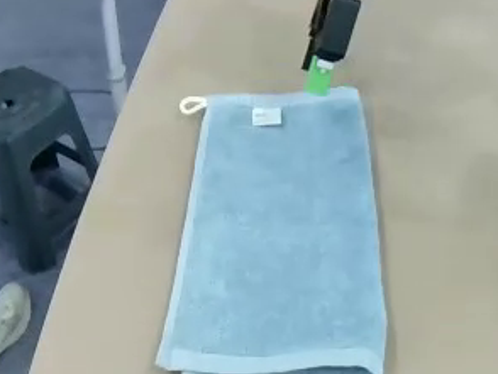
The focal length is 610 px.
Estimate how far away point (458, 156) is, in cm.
65.3
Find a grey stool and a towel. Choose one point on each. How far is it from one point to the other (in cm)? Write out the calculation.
Grey stool: at (7, 126), depth ≈ 129.6 cm
Towel: at (275, 308), depth ≈ 50.6 cm
Gap across the image ≈ 73.5 cm
Depth gap = 129.6 − 50.6 = 79.0 cm
Total distance = √(gap across the image² + depth gap²) = √(73.5² + 79.0²) = 107.9 cm
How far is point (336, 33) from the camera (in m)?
0.567
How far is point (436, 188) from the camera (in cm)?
61.7
